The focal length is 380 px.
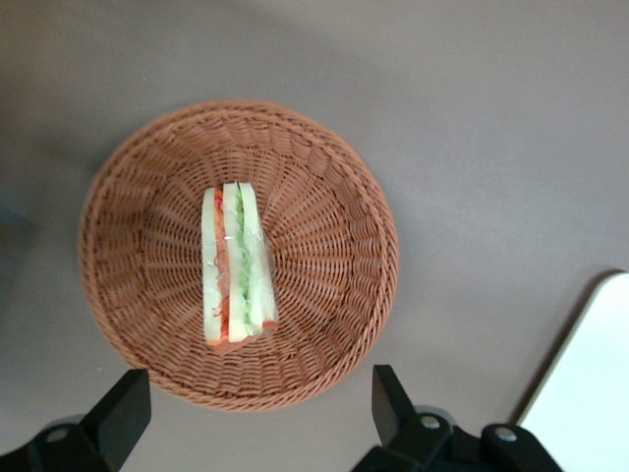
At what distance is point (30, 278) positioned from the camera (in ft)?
1.32

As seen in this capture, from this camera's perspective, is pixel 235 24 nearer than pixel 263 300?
No

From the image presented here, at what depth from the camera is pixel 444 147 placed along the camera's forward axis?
0.38 m

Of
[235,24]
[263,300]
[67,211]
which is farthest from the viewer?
[67,211]

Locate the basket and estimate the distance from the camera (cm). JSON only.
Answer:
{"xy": [324, 324], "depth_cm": 40.2}

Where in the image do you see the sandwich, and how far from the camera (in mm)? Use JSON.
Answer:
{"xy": [237, 264], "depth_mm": 312}

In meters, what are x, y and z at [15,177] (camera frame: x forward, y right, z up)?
(0.381, -0.304, 0.064)

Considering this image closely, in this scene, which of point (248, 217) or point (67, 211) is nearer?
point (248, 217)

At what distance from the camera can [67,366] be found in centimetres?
42.1

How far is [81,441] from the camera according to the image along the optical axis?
9.5 cm

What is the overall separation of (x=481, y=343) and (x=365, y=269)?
17.0 centimetres

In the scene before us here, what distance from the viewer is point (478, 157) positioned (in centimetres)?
38.6

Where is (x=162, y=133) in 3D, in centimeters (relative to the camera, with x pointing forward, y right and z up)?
(32.2, -13.1, 9.1)

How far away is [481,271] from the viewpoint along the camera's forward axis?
409mm

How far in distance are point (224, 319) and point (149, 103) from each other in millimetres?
230

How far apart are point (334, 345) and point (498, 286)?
190 millimetres

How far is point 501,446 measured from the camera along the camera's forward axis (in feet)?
0.31

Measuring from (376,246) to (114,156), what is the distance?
24.4 centimetres

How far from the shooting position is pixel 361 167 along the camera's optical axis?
0.33 meters
